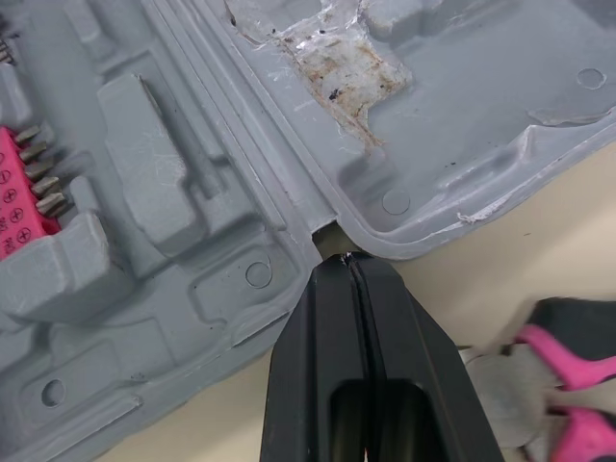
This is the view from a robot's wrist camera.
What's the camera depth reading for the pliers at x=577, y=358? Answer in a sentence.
It's roughly 94mm from the lens.

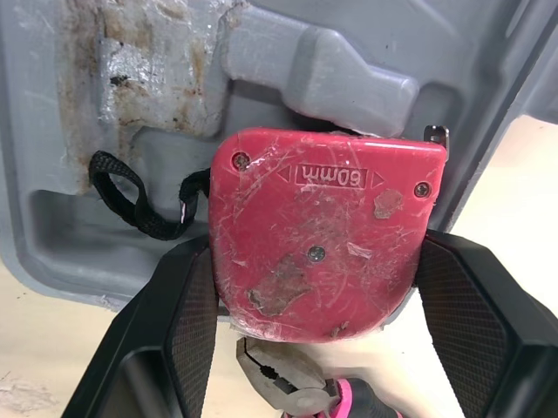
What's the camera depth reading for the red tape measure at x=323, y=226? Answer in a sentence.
It's roughly 88mm from the lens.

